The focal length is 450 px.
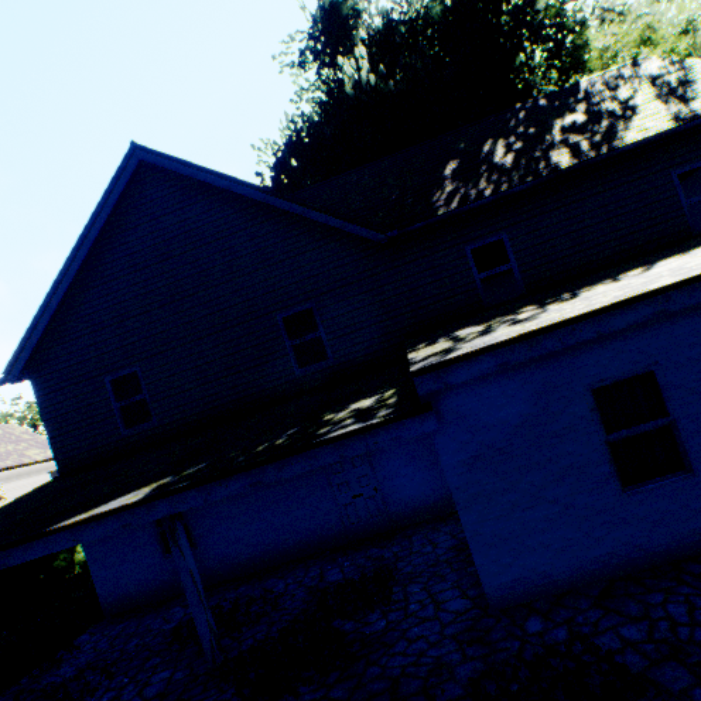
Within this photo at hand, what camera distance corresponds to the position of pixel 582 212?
1073 cm

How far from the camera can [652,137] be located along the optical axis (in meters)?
10.2

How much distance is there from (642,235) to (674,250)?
6.55 ft

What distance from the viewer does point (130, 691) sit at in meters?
7.21

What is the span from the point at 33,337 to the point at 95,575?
258 inches

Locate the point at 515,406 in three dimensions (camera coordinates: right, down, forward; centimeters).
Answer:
(223, 77, 593)

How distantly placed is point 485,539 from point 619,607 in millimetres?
1702

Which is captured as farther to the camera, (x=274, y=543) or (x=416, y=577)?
(x=274, y=543)

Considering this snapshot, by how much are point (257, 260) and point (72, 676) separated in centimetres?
974

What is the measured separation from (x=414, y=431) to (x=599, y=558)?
2.97m

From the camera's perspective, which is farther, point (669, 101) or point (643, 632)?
point (669, 101)

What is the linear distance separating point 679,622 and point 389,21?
1145 inches

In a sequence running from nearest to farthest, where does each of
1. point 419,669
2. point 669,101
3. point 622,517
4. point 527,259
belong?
point 419,669 → point 622,517 → point 527,259 → point 669,101

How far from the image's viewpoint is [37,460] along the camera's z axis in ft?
120

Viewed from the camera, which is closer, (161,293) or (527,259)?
(527,259)

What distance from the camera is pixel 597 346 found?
19.1ft

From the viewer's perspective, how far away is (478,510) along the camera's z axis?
592cm

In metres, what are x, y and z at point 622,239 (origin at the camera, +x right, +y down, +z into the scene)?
(6.45, -2.59, 10.53)

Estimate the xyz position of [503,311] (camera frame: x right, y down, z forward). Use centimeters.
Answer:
(306, -74, 887)

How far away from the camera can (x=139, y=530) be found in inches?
476

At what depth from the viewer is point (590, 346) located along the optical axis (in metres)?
5.83

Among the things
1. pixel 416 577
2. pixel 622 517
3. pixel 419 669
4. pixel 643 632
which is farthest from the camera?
pixel 416 577

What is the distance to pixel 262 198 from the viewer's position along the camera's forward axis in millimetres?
11660
